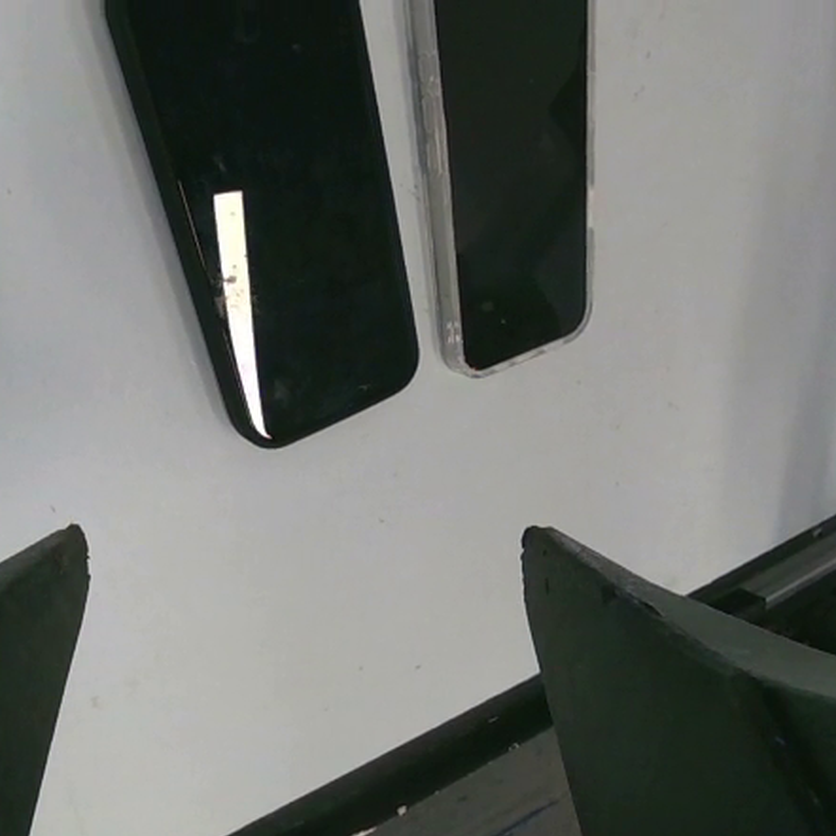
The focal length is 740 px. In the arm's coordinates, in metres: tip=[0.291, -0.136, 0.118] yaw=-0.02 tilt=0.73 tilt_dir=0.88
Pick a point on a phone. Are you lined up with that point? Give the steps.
Phone: pixel (252, 93)
Spot straight below the gripper: (140, 419)
Offset right in the picture ≈ 0.037 m
Offset up in the picture ≈ 0.097 m
Picture right, in the arm's axes = (cos(yaw), sin(yaw)) = (cos(-0.02), sin(-0.02)) = (1.000, -0.020)
Picture up, in the arm's axes = (-sin(yaw), cos(yaw)) = (0.020, 1.000)
Move = offset right · picture right + offset up · picture up = 0.037 · (1.000, -0.020) + 0.097 · (0.020, 1.000) = (0.039, 0.096) m
Target = tip + move = (0.291, -0.136) + (0.039, 0.096) = (0.330, -0.040) m
Distance to move = √(0.039² + 0.096²) = 0.104 m
Lined up (within 0.02 m)? 0.104 ≥ 0.02, so no
